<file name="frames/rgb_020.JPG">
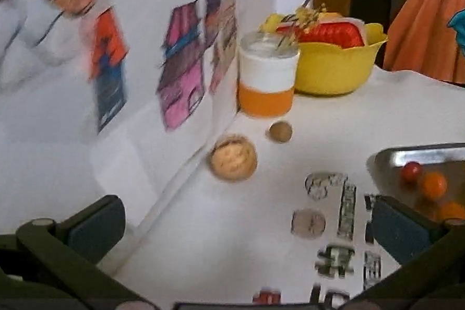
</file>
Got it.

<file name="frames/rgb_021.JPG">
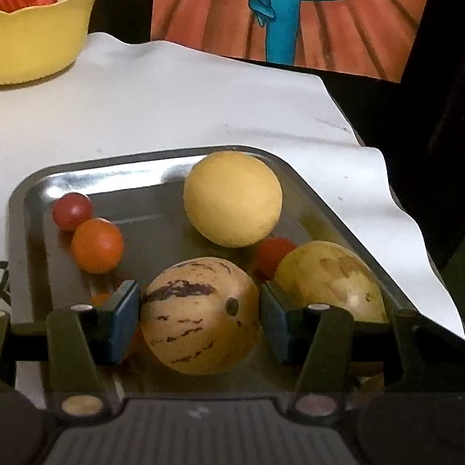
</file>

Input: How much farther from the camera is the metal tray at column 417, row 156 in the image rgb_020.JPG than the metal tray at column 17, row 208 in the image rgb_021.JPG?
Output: 0.211 meters
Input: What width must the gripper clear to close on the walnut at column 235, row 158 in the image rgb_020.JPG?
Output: 0.050 meters
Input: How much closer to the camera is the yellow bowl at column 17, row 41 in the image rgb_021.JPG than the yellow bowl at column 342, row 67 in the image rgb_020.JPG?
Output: 0.232 meters
